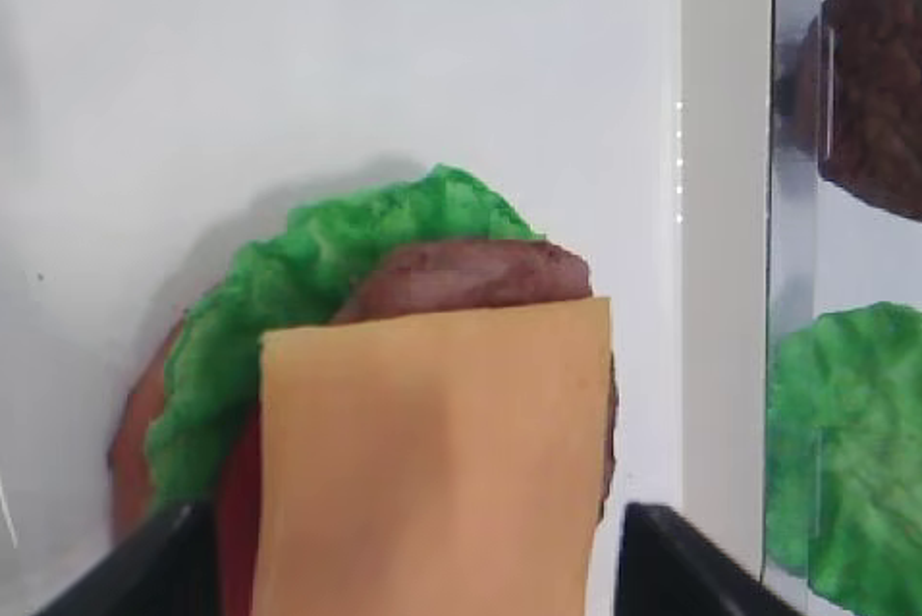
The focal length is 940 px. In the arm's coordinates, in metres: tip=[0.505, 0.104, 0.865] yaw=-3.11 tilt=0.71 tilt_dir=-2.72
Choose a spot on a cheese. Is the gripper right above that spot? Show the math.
Cheese: pixel (434, 441)
Going straight down, the gripper lands at: (270, 476)
Error right in the image ≈ 0.032 m
Error up in the image ≈ 0.001 m
Image right, in the arm's axes = (cos(yaw), sin(yaw)) = (cos(-3.11), sin(-3.11)) = (-1.000, -0.032)
Image up, in the arm's axes = (-sin(yaw), cos(yaw)) = (0.032, -1.000)
Move = error right × image right + error up × image up = 0.032 × (-1.000, -0.032) + 0.001 × (0.032, -1.000) = (-0.032, -0.002) m
Target = tip + move = (0.505, 0.104) + (-0.032, -0.002) = (0.473, 0.102) m
Distance to move = √((-0.032)² + (-0.002)²) = 0.032 m
Lined up (within 0.02 m)? 0.032 ≥ 0.02, so no
